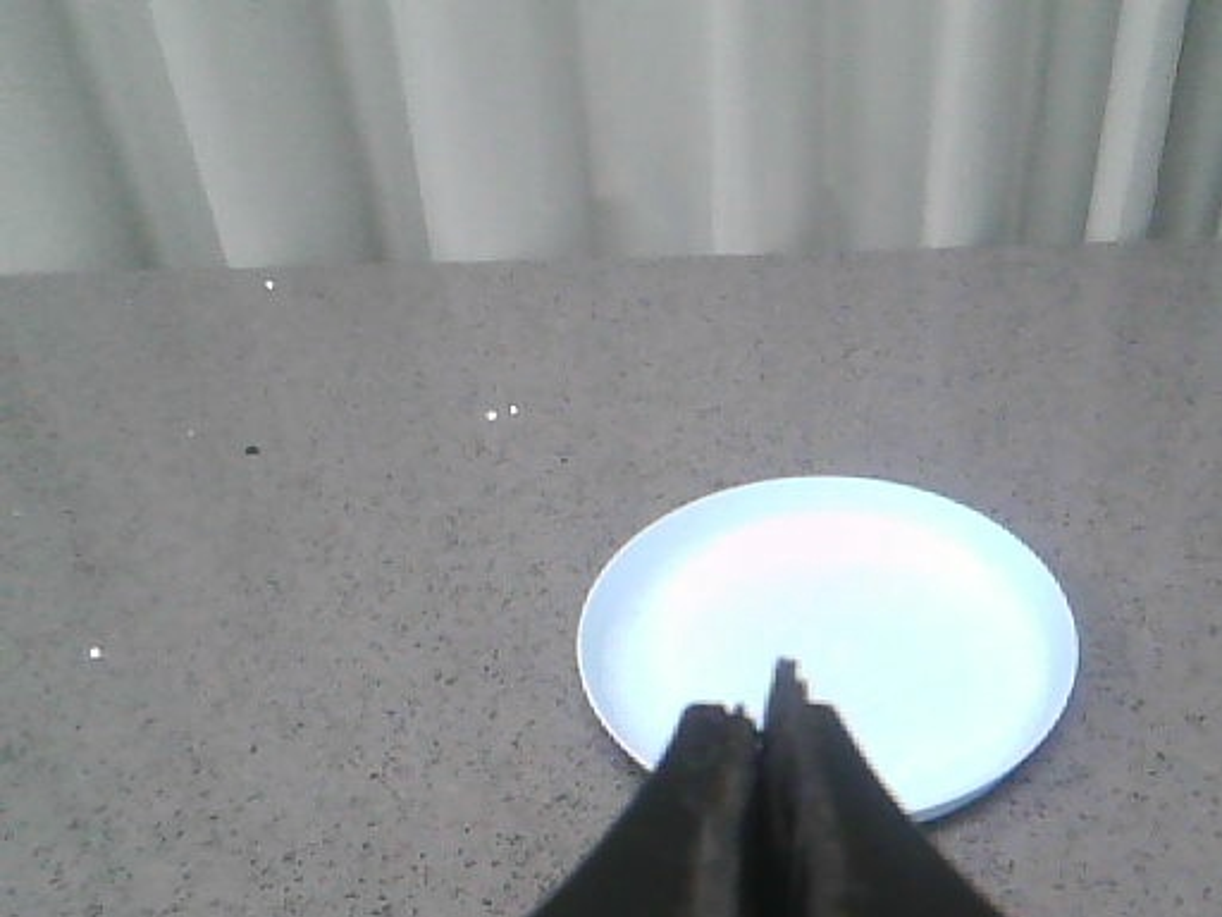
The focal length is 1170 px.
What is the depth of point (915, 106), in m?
0.697
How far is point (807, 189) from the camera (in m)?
0.729
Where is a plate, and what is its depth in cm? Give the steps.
Pixel: (920, 619)
Endpoints: (590, 591), (1073, 682)
Span in the image = √((1073 − 590)² + (682 − 591)²) = 491 px
Actual span ≈ 18.3 cm
Distance = focal length × actual span / span in the image = 1170 × 18.3 / 491 = 43.6 cm
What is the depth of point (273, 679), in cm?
44.9
